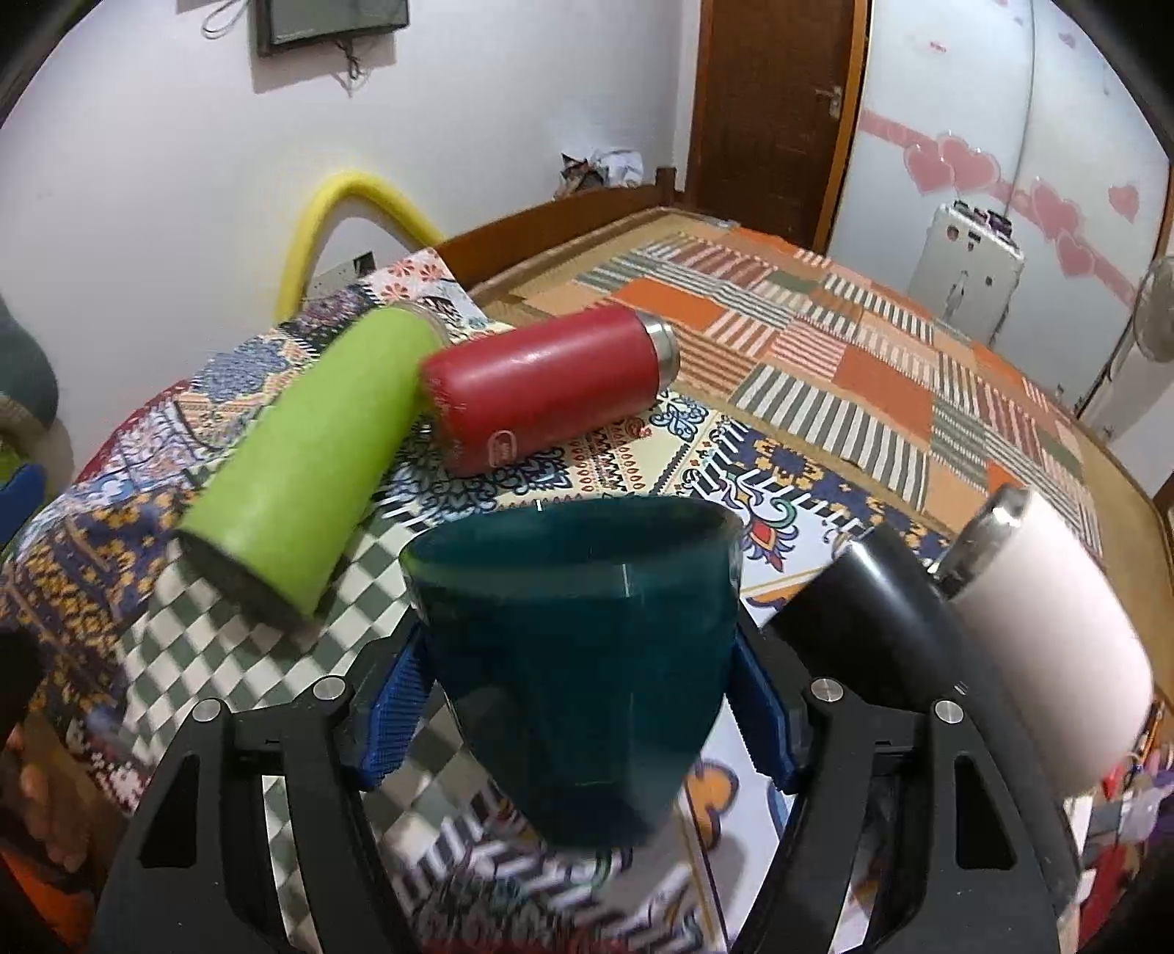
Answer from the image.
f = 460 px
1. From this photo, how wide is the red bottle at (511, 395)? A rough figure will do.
6 cm, roughly.
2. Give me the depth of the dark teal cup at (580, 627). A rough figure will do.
It's 7 cm away.
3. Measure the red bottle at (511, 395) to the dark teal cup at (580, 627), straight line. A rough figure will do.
Straight line: 14 cm.
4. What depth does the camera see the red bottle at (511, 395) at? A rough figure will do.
19 cm.
